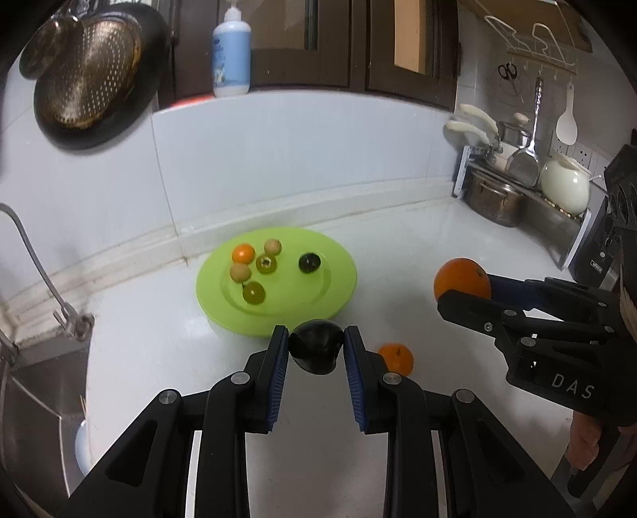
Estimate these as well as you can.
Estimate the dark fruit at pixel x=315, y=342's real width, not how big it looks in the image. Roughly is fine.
Something like 25 mm.
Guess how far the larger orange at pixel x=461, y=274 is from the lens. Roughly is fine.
Depth: 132 mm.
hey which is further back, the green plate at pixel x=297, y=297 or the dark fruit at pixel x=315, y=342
The green plate.
